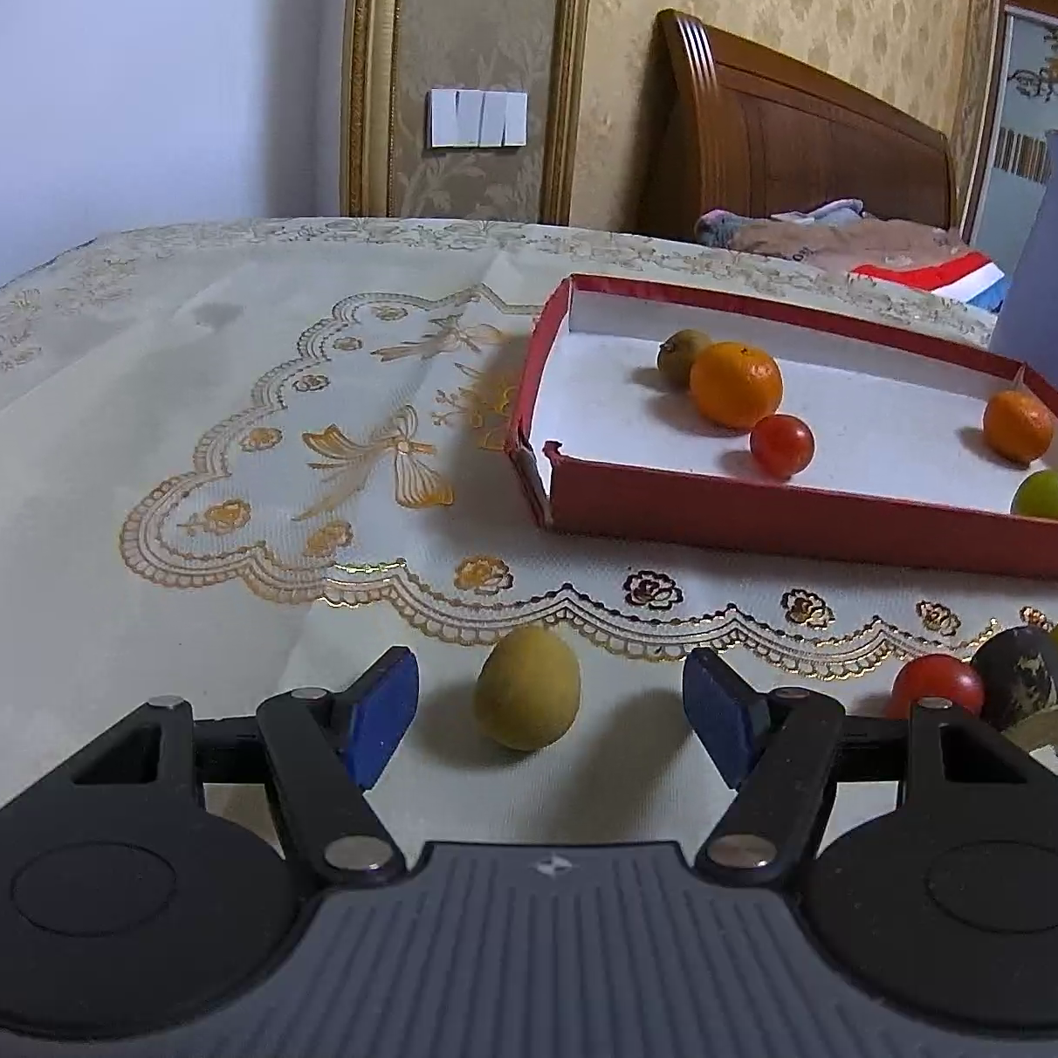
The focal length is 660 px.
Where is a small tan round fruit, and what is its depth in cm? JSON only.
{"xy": [531, 677], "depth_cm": 14.8}
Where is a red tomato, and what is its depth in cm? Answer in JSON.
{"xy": [783, 441], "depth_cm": 25.7}
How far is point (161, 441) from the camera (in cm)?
25.3
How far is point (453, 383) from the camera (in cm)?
30.3
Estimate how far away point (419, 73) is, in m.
0.78
